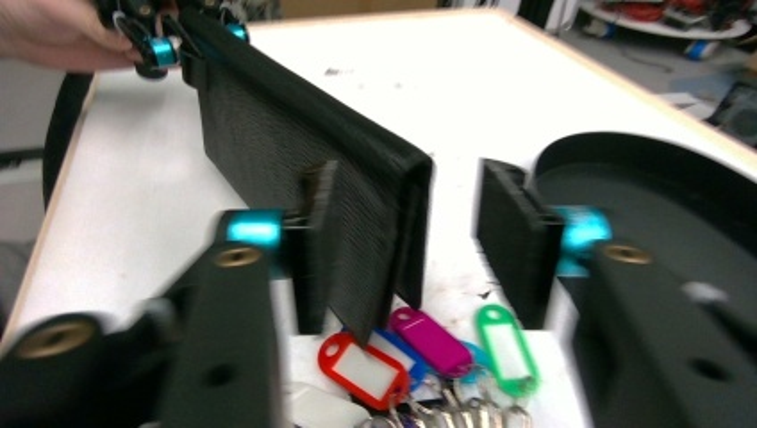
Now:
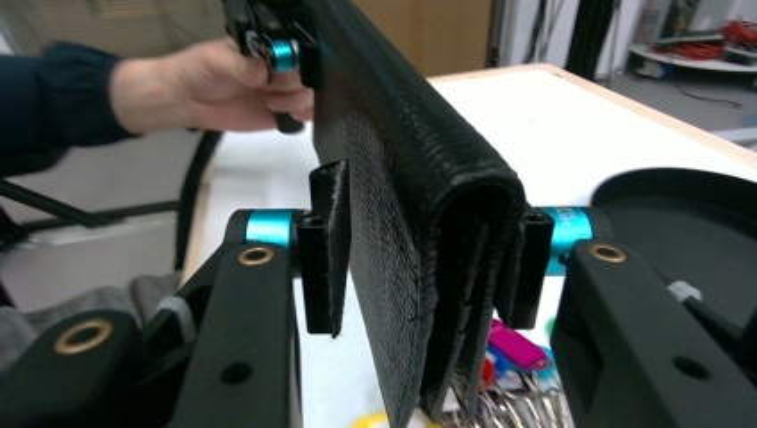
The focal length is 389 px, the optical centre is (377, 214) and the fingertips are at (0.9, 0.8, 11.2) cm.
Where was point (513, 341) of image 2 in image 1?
[435, 340]
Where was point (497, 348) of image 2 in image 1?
[415, 350]
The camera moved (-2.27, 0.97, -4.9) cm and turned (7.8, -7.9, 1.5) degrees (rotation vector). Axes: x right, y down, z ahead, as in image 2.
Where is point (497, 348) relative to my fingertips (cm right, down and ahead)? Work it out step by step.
Same point in image 1: (415, 350)
Lens distortion: small
With the camera's turn undone = (415, 350) rotated by (-7.8, 7.9, -1.5) degrees = (479, 415)
Shift in y = 415 - 348 = 67 px
Pixels from centre = 415 - 214 = 201 px
Depth = (focal length × move down - pixels from centre × move ahead) / shift = (389 × 0.97 - 201 × (-4.9)) / 67 = (377.33 - (-984.9)) / 67 = 1362.23 / 67 = 20.3 cm
Right of the camera = (x - centre x) × depth / focal length = (497 - 377) × 20.3 / 389 = 6.3 cm
Down from the camera = (y - centre y) × depth / focal length = (348 - 214) × 20.3 / 389 = 7.0 cm
From the fingertips = (right, down, depth) - fingertips = (6.3, 7.0, 20.3) - (0.9, 0.8, 11.2) = (5.4, 6.2, 9.1) cm
Between the fingers? no
